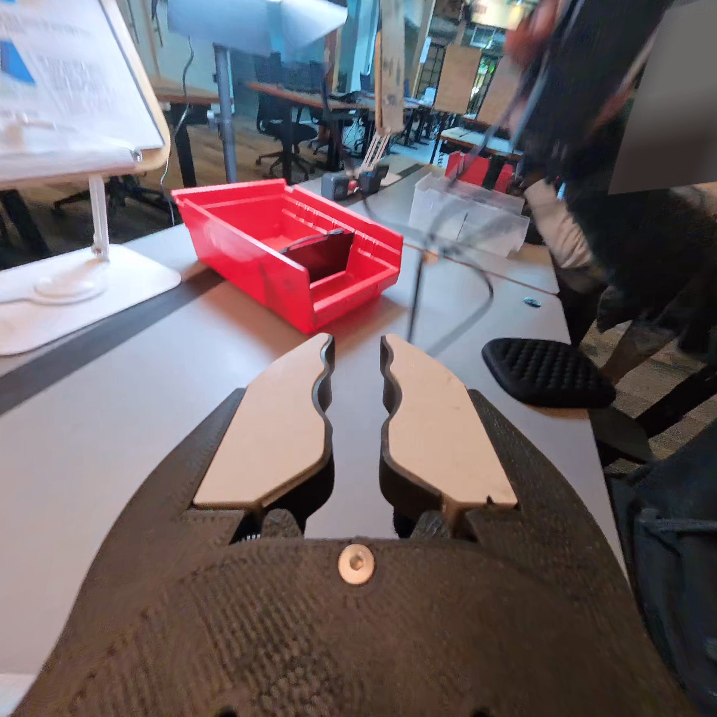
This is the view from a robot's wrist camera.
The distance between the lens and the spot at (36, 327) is 34.1 cm.
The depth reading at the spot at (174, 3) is 49.7 cm.
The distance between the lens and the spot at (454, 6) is 494.4 cm.
